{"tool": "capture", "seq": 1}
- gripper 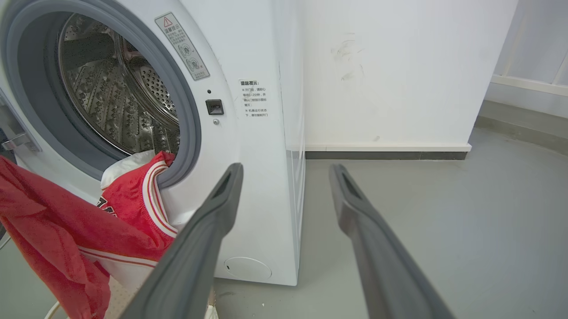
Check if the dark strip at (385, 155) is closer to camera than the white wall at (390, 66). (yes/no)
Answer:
no
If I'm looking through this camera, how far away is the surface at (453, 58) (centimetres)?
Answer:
approx. 72.2 centimeters
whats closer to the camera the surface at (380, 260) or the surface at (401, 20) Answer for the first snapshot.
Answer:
the surface at (380, 260)
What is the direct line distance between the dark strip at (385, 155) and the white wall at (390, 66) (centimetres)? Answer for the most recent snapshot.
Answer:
approx. 37.3 centimeters
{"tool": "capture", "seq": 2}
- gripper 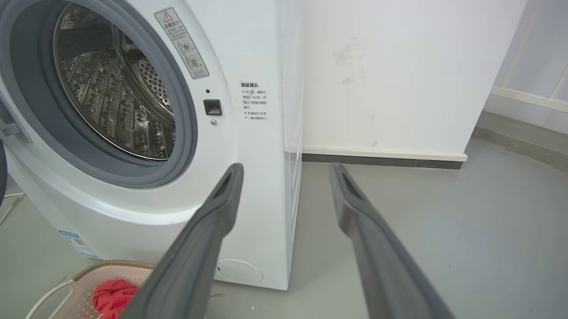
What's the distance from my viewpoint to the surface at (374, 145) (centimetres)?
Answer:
approx. 92.7 centimeters
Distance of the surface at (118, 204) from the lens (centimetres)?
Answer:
approx. 46.1 centimeters
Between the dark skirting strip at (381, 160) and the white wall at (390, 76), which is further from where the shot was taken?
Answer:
the dark skirting strip
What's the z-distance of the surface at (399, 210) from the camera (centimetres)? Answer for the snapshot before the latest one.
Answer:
approx. 72.9 centimeters
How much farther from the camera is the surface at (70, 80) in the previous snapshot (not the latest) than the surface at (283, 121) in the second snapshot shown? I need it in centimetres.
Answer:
15.3 centimeters
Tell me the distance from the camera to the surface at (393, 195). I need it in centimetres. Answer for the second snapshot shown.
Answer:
approx. 81.8 centimeters
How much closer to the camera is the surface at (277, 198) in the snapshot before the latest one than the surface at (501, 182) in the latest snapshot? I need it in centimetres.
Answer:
46.3 centimeters
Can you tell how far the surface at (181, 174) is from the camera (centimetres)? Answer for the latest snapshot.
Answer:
approx. 38.7 centimeters
